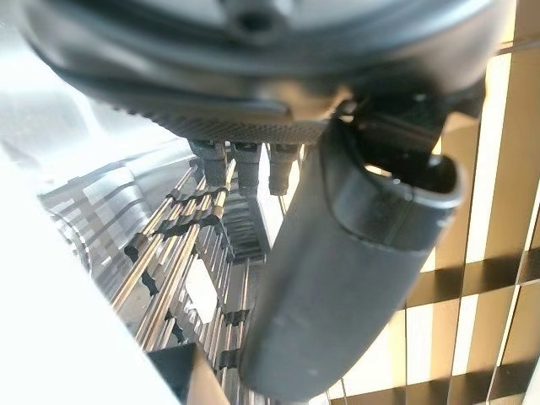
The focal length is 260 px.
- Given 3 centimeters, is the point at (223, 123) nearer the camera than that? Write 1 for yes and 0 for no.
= 0
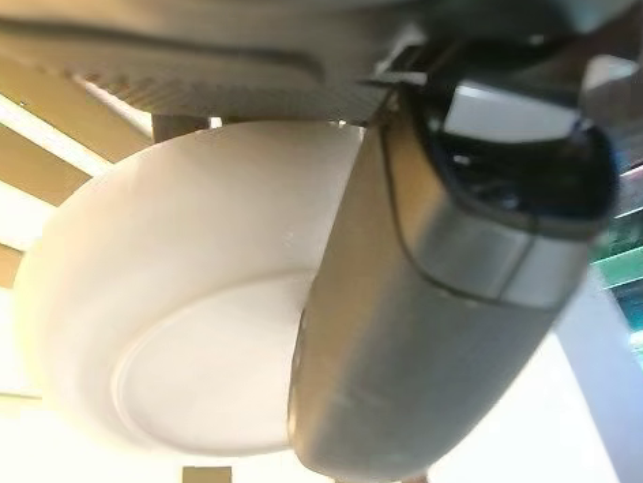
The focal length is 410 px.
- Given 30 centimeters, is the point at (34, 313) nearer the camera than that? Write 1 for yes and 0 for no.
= 1
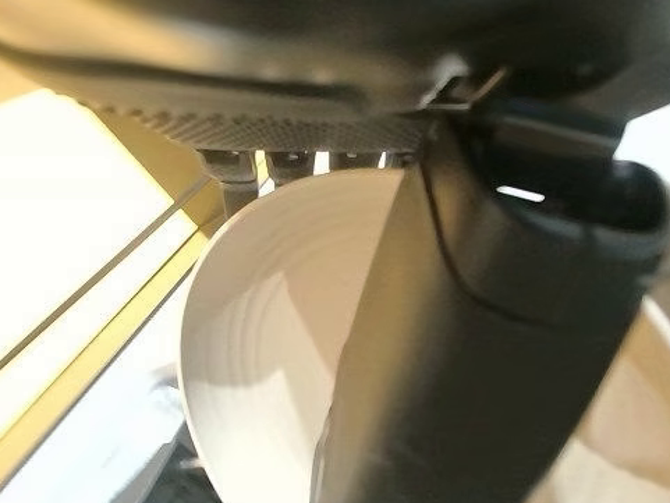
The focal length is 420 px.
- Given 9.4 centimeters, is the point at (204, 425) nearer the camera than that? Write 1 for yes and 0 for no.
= 0
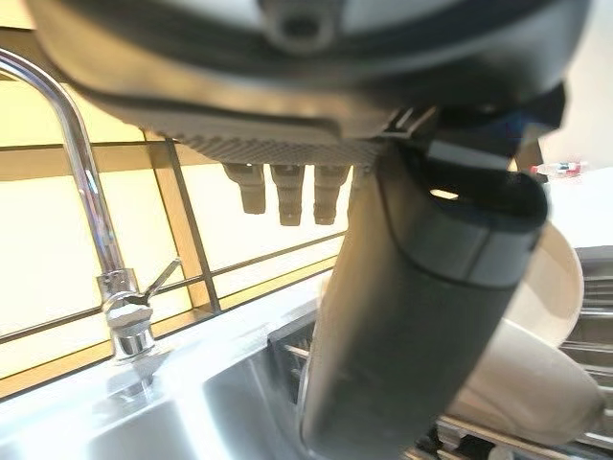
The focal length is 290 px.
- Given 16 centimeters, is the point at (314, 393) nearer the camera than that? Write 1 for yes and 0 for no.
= 1
